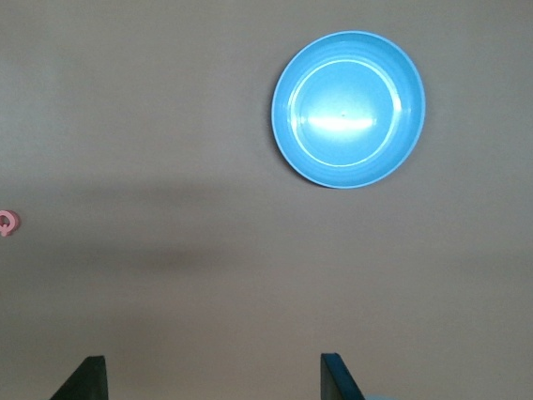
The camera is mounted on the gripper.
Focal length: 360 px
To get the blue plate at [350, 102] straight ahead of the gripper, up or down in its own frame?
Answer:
Go up.
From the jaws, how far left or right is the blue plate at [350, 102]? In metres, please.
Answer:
I'd say 0.164 metres right.
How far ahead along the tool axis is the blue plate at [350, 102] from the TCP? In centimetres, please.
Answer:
Roughly 34.3 centimetres ahead of the tips.
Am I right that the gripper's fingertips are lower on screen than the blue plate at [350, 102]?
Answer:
Yes.
